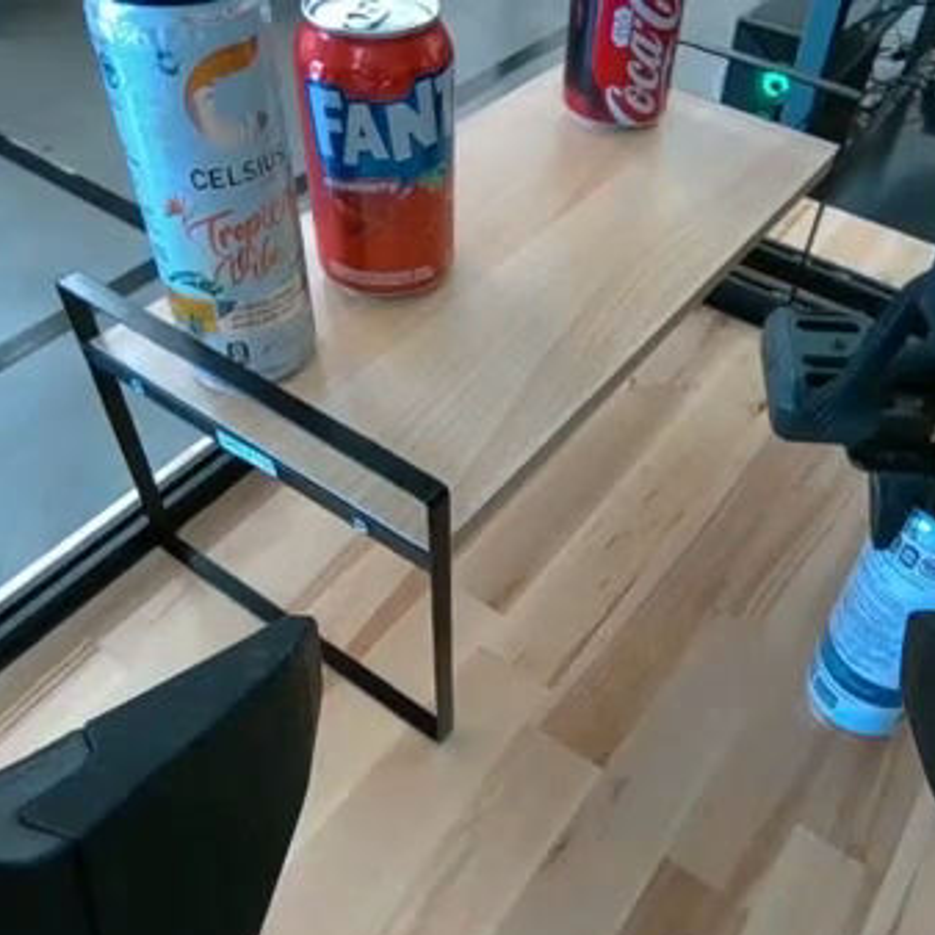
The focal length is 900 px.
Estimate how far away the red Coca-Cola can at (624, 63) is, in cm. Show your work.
Physical size ~ 6.3 cm
Endpoints: (565, 63), (673, 63)
Size in pixels = 673 - 565 = 108 px
Distance = focal length * physical size / size in pixels = 900 * 6.3 / 108 = 52.5 cm
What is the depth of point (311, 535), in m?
0.519
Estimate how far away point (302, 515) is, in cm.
52.8
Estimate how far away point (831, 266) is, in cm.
69.8
